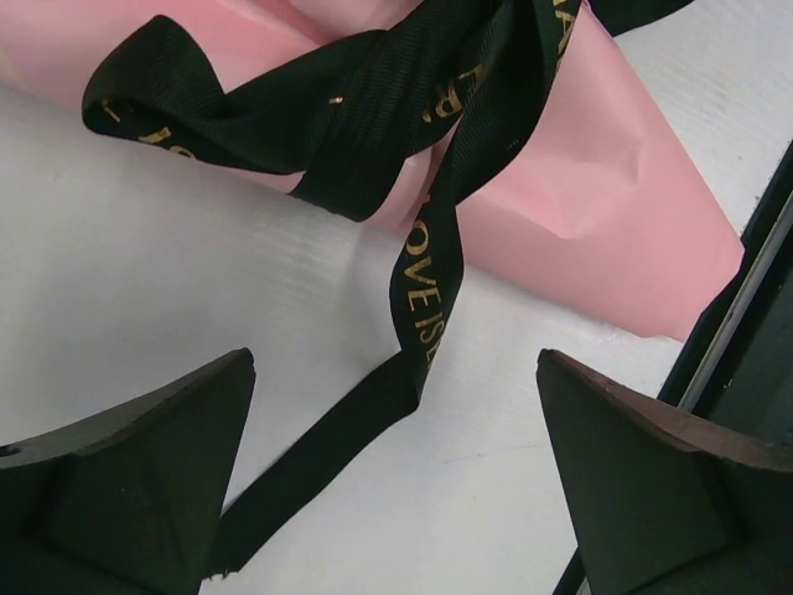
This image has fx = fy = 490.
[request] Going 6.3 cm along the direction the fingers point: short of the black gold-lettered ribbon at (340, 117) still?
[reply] no
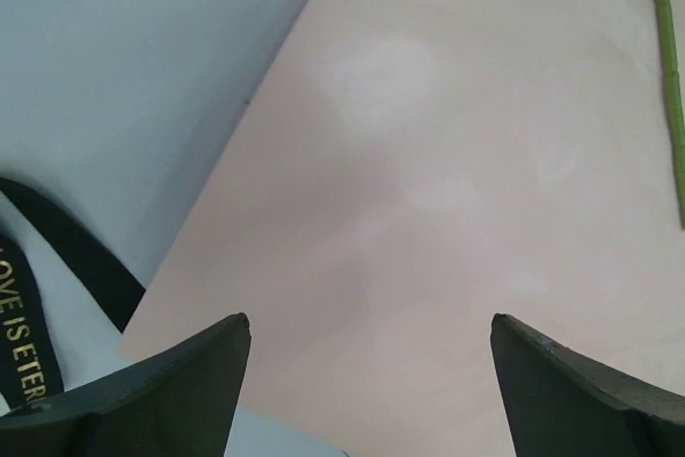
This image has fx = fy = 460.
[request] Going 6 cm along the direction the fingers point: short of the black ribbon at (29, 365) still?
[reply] no
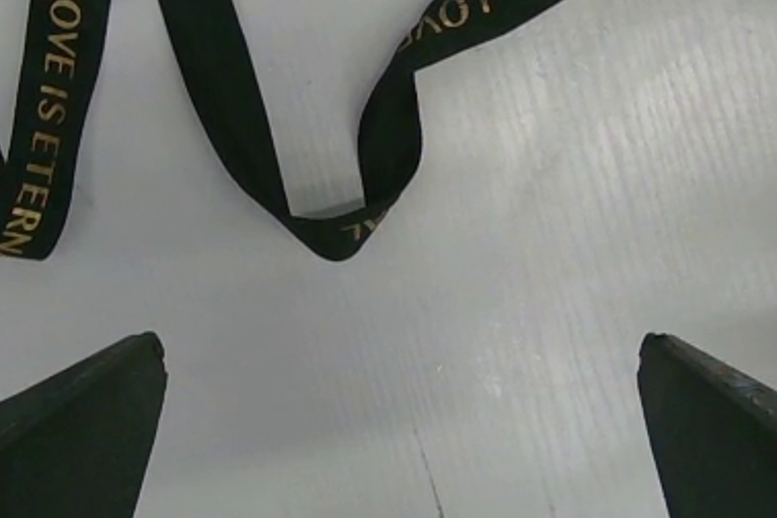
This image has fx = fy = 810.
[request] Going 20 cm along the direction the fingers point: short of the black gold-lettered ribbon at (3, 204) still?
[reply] no
